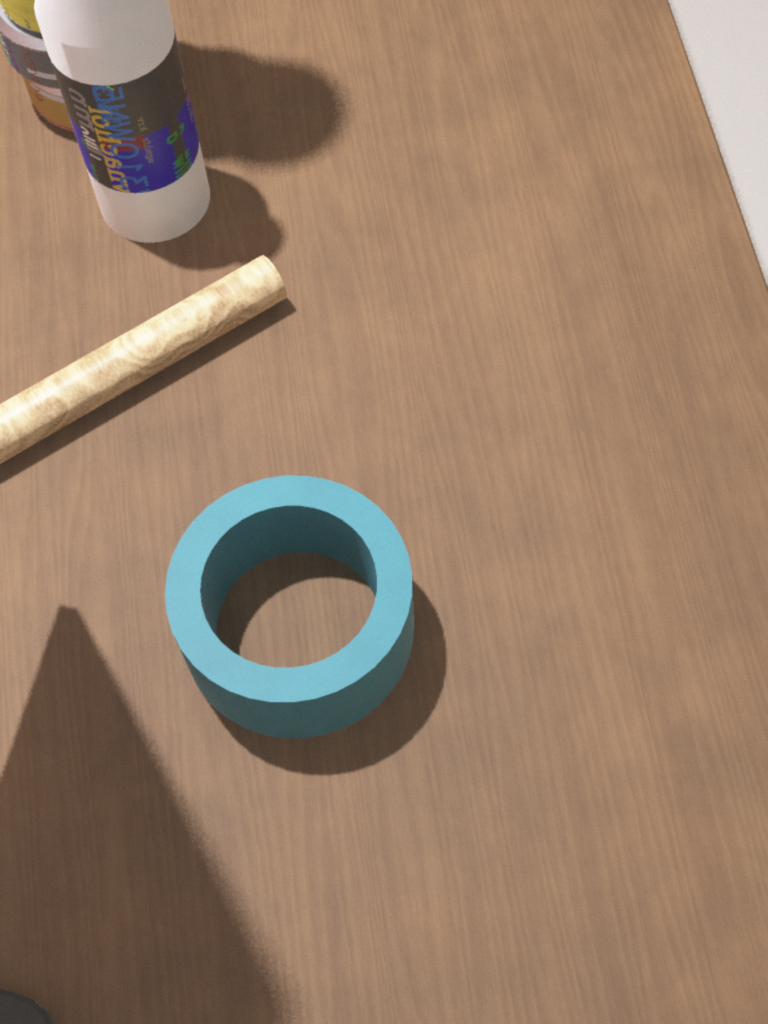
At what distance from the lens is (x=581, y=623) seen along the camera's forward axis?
63.0cm

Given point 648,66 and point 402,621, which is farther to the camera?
point 648,66

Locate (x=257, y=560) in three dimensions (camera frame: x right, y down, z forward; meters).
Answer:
(-0.059, 0.023, 0.646)

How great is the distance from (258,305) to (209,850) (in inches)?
10.69

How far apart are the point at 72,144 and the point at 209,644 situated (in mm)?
338

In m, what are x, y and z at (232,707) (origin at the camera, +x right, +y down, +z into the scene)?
(-0.065, 0.084, 0.592)

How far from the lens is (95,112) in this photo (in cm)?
65.2

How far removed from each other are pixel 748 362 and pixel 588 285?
0.091 metres

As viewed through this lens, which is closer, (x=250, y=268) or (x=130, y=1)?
(x=130, y=1)

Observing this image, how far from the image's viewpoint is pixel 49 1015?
0.554m

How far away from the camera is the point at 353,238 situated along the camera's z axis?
28.90 inches

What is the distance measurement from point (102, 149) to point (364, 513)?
0.758 ft

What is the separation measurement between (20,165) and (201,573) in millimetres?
303

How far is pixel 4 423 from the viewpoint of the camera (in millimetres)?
660

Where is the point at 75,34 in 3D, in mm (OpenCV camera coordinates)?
(-137, -211, 611)

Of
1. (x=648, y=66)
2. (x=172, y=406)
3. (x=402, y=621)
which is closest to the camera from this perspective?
(x=402, y=621)

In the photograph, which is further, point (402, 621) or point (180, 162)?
point (180, 162)

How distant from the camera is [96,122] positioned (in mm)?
659

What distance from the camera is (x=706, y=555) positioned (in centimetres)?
64.3

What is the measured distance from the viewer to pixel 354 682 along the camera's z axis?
57.0 cm

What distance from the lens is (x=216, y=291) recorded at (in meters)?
0.690

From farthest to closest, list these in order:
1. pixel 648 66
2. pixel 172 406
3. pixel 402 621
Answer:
pixel 648 66 > pixel 172 406 > pixel 402 621

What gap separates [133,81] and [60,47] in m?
0.035
